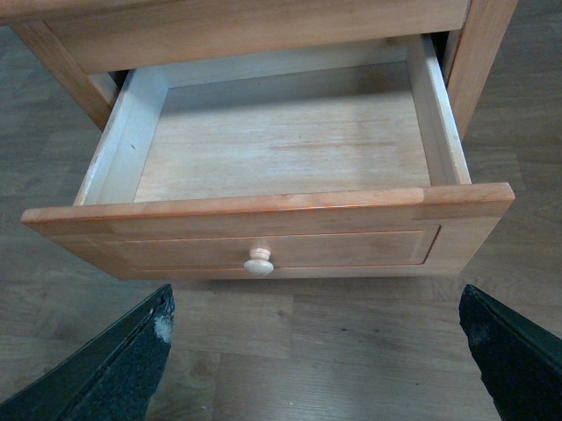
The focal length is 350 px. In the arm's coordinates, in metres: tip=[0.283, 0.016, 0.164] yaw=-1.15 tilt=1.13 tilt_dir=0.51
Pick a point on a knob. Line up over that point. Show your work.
Knob: pixel (258, 265)
Spot straight below the gripper: (350, 420)
Gap right in the picture ≈ -0.057 m
Gap up in the picture ≈ 0.088 m
Picture right, in the arm's axes = (cos(yaw), sin(yaw)) = (cos(-1.15), sin(-1.15)) = (0.408, -0.913)
Picture up, in the arm's axes = (-sin(yaw), cos(yaw)) = (0.913, 0.408)
Move = gap right × picture right + gap up × picture up = -0.057 × (0.408, -0.913) + 0.088 × (0.913, 0.408) = (0.057, 0.088) m
Target = tip + move = (0.283, 0.016) + (0.057, 0.088) = (0.340, 0.104) m
Length of the move = √(0.057² + 0.088²) = 0.105 m
Lined up before the move (within 0.02 m)? 0.105 ≥ 0.02, so no
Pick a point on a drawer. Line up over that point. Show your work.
Drawer: pixel (317, 157)
Spot straight below the gripper: (350, 420)
Gap right in the picture ≈ -0.006 m
Gap up in the picture ≈ 0.235 m
Picture right, in the arm's axes = (cos(yaw), sin(yaw)) = (cos(-1.15), sin(-1.15)) = (0.408, -0.913)
Picture up, in the arm's axes = (-sin(yaw), cos(yaw)) = (0.913, 0.408)
Move = gap right × picture right + gap up × picture up = -0.006 × (0.408, -0.913) + 0.235 × (0.913, 0.408) = (0.212, 0.101) m
Target = tip + move = (0.283, 0.016) + (0.212, 0.101) = (0.495, 0.117) m
Length of the move = √(0.212² + 0.101²) = 0.235 m
Lined up before the move (within 0.02 m)? 0.235 ≥ 0.02, so no
